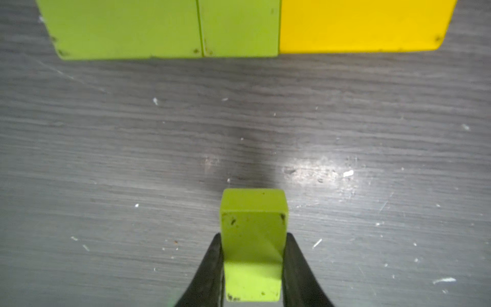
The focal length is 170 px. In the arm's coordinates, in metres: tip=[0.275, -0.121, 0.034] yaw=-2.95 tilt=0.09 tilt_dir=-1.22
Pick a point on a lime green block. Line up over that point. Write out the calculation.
Lime green block: pixel (254, 209)
Spot straight below the gripper: (250, 244)
Offset right in the image ≈ 0.002 m
Offset up in the image ≈ 0.033 m
Image right, in the arm's axes = (cos(yaw), sin(yaw)) = (cos(-2.95), sin(-2.95)) = (-0.982, -0.190)
Image up, in the arm's axes = (-sin(yaw), cos(yaw)) = (0.190, -0.982)
Move = offset right × image right + offset up × image up = 0.002 × (-0.982, -0.190) + 0.033 × (0.190, -0.982) = (0.004, -0.033) m
Goal = tip + move = (0.275, -0.121) + (0.004, -0.033) = (0.279, -0.154) m
Length of the move = √(0.004² + (-0.033)²) = 0.033 m
Already lined up (within 0.02 m)? 0.033 ≥ 0.02, so no
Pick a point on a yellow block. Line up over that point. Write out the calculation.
Yellow block: pixel (363, 24)
Spot straight below the gripper: (250, 244)
Offset right in the image ≈ 0.042 m
Offset up in the image ≈ 0.098 m
Image right, in the arm's axes = (cos(yaw), sin(yaw)) = (cos(-2.95), sin(-2.95)) = (-0.982, -0.190)
Image up, in the arm's axes = (-sin(yaw), cos(yaw)) = (0.190, -0.982)
Move = offset right × image right + offset up × image up = 0.042 × (-0.982, -0.190) + 0.098 × (0.190, -0.982) = (-0.023, -0.104) m
Goal = tip + move = (0.275, -0.121) + (-0.023, -0.104) = (0.252, -0.225) m
Length of the move = √((-0.023)² + (-0.104)²) = 0.107 m
Already lined up (within 0.02 m)? 0.107 ≥ 0.02, so no
